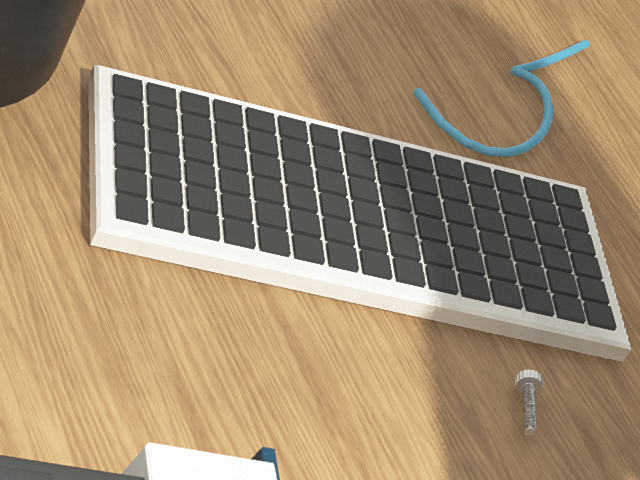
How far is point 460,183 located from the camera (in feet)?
3.565

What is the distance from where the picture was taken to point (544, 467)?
97.1 centimetres

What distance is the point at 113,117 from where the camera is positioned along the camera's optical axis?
39.91 inches

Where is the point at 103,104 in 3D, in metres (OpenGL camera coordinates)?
(-0.114, 0.071, -1.018)

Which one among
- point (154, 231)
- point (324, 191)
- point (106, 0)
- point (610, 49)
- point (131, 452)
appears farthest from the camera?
point (610, 49)

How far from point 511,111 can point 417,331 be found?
0.762ft

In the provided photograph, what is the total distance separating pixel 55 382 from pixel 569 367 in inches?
11.63

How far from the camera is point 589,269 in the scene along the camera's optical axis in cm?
107.6

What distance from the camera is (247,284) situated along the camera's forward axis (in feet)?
3.224

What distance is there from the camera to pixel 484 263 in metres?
1.048

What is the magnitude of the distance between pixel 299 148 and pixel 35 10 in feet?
0.561

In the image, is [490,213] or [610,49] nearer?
[490,213]

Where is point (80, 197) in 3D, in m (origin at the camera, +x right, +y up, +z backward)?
(-0.121, 0.021, -0.981)

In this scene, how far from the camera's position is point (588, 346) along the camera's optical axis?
104.2 cm

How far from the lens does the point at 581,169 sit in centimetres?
117.5

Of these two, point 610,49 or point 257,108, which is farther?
point 610,49

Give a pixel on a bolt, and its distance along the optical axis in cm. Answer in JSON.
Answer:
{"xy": [529, 389], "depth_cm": 99.5}

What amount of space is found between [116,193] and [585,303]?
26.5cm
